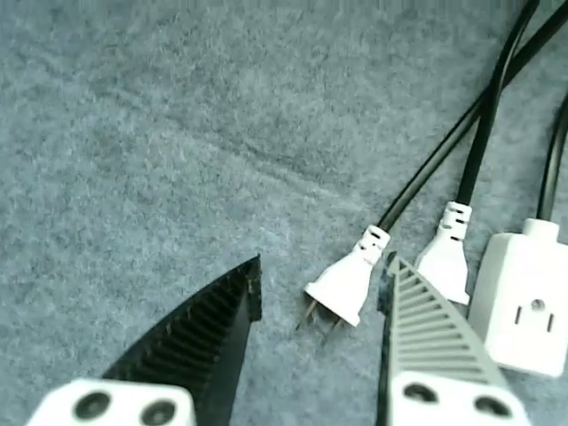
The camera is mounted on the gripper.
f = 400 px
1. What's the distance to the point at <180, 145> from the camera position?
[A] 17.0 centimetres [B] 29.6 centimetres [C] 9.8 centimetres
[A] 17.0 centimetres
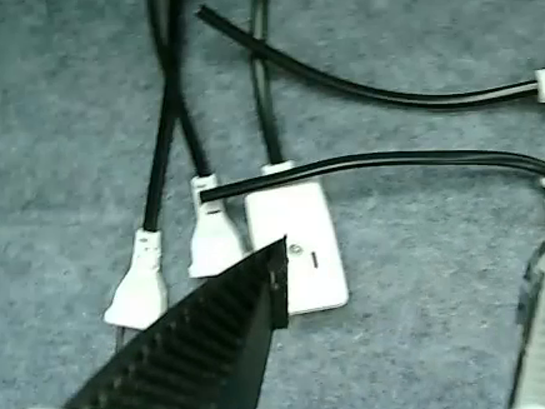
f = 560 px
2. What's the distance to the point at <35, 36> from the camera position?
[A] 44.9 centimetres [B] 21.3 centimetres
[B] 21.3 centimetres
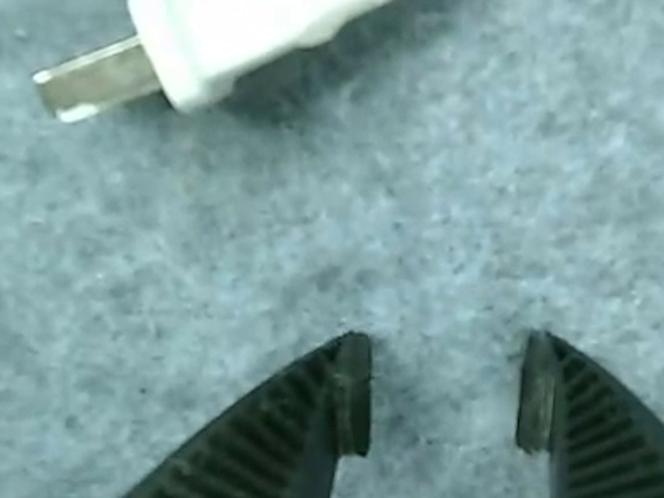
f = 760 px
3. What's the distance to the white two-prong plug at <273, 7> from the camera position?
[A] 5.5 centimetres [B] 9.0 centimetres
[B] 9.0 centimetres
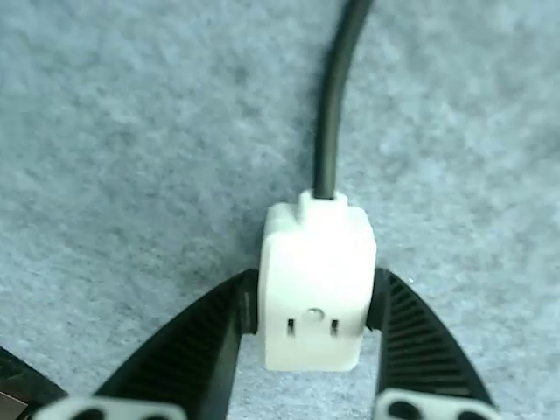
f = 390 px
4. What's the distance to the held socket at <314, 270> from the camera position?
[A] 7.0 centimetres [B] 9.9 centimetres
[B] 9.9 centimetres
